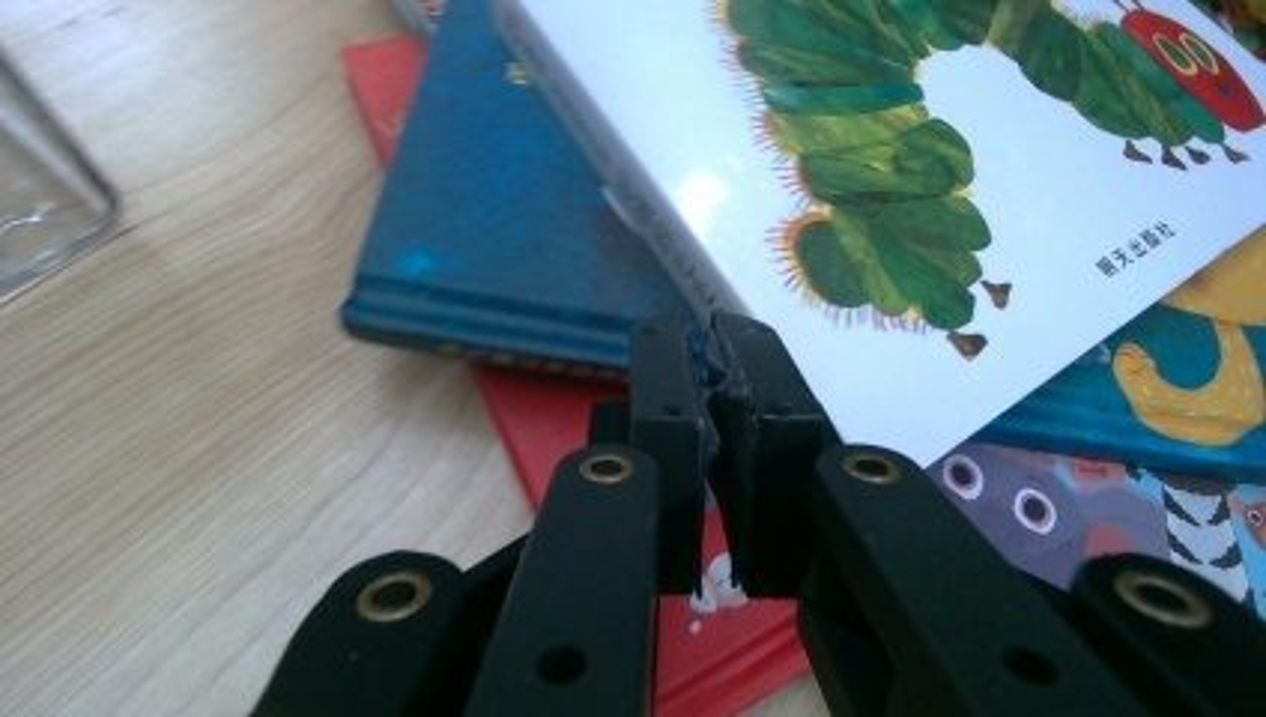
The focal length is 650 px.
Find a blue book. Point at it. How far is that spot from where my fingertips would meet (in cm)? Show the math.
Where the fingertips would meet: at (690, 370), depth ~ 11.2 cm
Blue book: at (494, 249), depth ~ 12.5 cm
Ahead = object depth - fingertip depth = 12.5 - 11.2 = 1.3 cm
Right of the fingertips ~ -3.7 cm
Down from the fingertips ~ -2.3 cm
Distance = sqrt(ahead**2 + right**2 + down**2) = sqrt(1.3**2 + (-3.7)**2 + (-2.3)**2) = 4.5 cm
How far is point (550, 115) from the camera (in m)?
0.14
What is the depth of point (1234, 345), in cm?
14.4
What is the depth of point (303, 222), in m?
0.15
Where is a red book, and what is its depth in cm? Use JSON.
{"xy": [529, 422], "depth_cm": 13.0}
